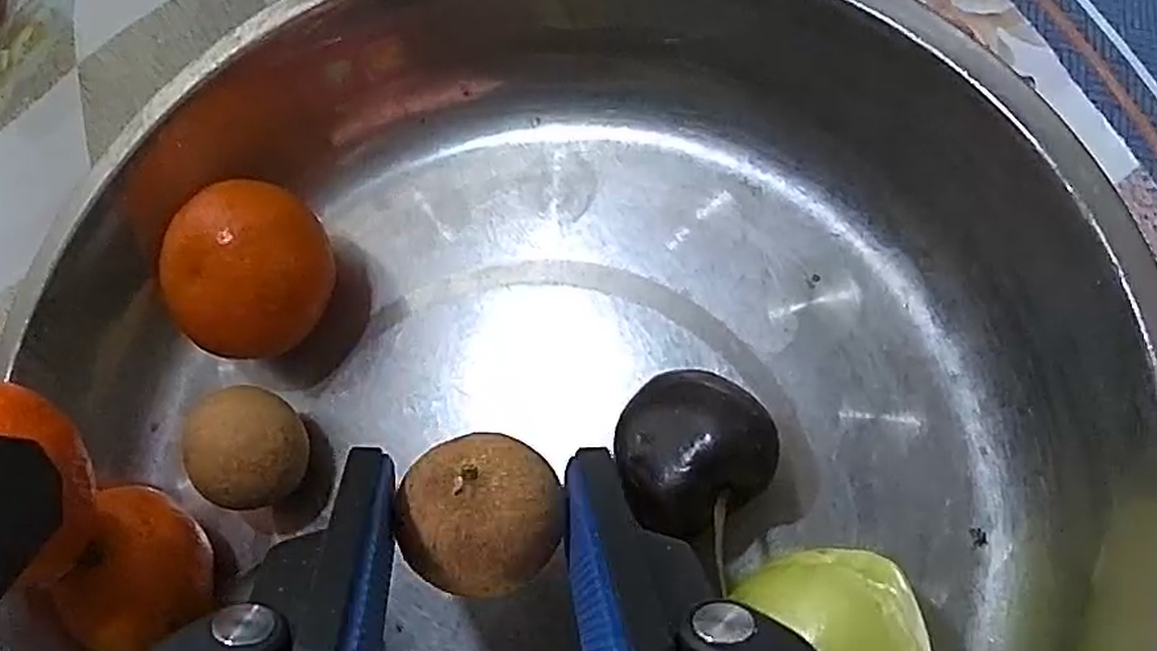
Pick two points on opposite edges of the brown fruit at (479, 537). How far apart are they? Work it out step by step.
Actual size ≈ 2.4 cm
Opposite edges: (479, 433), (479, 596)
Apparent size = 596 - 433 = 163 px
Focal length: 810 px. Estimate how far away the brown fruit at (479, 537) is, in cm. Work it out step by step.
Distance from the camera = focal length * actual size / apparent size = 810 * 2.4 / 163 = 11.9 cm
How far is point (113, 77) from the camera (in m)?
0.23
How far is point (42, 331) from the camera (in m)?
0.17
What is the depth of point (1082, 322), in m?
0.10
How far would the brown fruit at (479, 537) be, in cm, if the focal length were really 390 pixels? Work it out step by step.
Distance from the camera = focal length * actual size / apparent size = 390 * 2.4 / 163 = 5.7 cm
